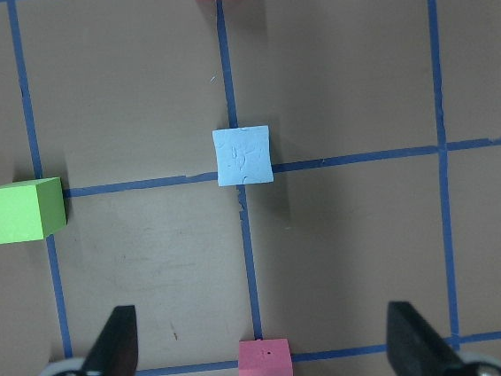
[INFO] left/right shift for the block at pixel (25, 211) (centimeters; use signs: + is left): 23.0
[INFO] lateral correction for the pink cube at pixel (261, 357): right
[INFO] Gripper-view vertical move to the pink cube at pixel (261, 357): down
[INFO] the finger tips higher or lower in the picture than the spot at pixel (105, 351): higher
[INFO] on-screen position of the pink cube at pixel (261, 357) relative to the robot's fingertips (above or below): below
